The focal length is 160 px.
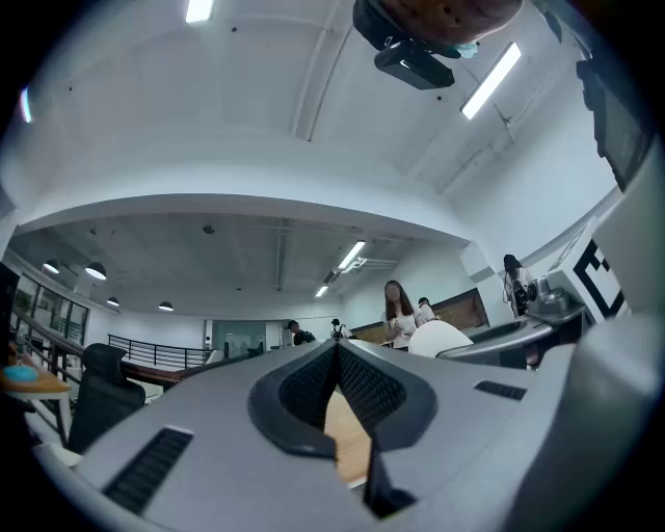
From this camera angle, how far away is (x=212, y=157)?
1098 mm

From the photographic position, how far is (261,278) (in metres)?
5.35

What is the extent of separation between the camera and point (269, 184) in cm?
113.9

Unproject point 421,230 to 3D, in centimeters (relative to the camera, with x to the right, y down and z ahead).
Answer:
(105.7, -41.8, 172.0)

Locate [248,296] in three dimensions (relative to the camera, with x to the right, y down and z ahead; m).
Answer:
(-3.276, 1.237, 5.577)

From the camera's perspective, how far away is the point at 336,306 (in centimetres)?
667.9

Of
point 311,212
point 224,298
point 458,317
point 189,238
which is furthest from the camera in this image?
point 224,298

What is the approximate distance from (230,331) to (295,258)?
13.521 feet

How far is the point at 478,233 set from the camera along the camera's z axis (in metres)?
2.07

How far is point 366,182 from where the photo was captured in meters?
1.64

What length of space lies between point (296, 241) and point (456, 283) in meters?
3.63

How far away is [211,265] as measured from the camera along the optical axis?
415.7 cm

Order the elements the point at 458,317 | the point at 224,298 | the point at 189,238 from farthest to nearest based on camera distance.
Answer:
the point at 224,298 > the point at 189,238 > the point at 458,317

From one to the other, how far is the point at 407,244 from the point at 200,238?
5.24 metres

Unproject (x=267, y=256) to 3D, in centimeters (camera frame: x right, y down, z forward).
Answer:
(-184.5, -24.3, 418.9)

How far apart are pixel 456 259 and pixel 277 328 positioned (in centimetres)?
636.5

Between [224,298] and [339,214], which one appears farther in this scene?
[224,298]

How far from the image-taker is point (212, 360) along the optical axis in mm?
3528

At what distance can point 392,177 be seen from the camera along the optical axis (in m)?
1.98

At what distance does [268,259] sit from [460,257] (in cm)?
460.7

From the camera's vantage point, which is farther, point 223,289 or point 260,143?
point 223,289

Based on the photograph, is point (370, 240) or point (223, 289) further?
point (223, 289)

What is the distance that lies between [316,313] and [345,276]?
2088mm
